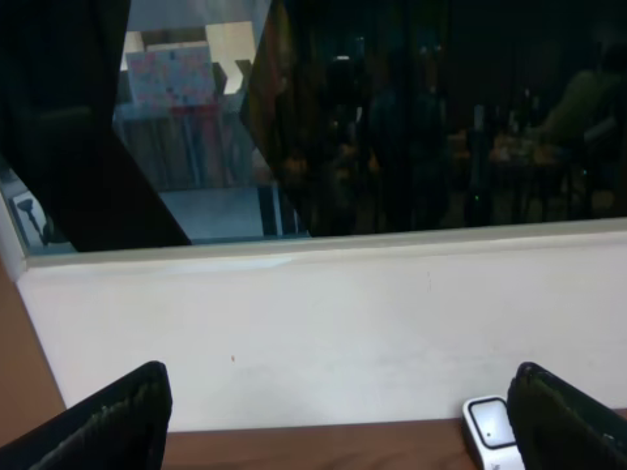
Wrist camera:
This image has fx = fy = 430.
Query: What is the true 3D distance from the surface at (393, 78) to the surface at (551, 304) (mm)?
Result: about 472 mm
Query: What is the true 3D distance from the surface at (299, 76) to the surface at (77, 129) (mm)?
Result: about 365 mm
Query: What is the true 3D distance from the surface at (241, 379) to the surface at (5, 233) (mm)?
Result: about 480 mm
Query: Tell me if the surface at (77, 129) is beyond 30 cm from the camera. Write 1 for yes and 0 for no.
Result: 1
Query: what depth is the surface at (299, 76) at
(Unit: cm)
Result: about 64.5 cm
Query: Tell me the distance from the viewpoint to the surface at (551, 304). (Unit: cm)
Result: about 71.7 cm
